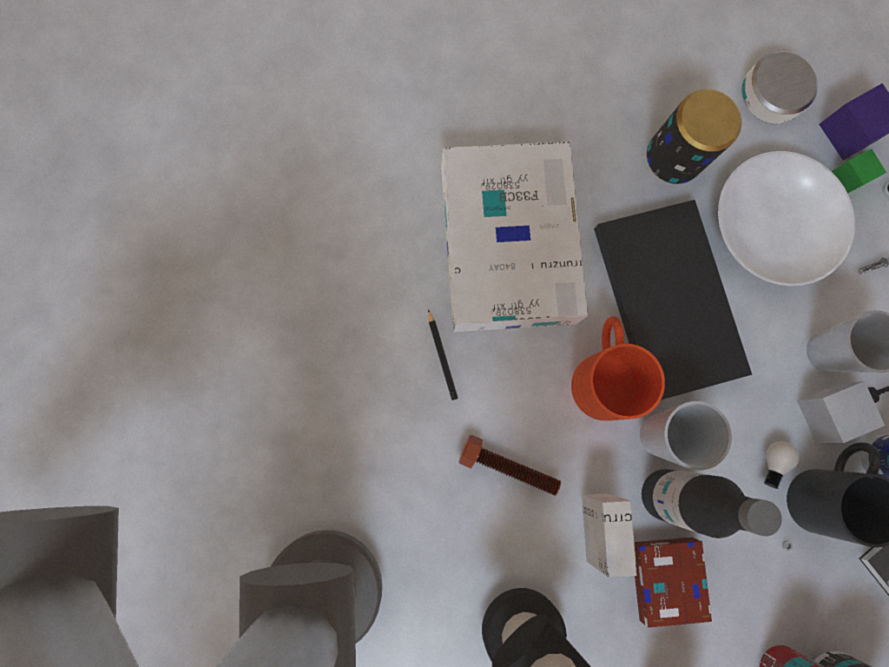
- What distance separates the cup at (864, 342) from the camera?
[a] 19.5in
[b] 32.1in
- b
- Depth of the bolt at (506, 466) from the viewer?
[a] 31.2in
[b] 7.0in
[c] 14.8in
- a
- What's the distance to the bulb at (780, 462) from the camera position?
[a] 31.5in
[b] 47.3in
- a
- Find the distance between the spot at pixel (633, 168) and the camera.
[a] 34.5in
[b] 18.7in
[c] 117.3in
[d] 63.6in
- a
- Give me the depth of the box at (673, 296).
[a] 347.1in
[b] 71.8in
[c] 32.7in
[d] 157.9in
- c
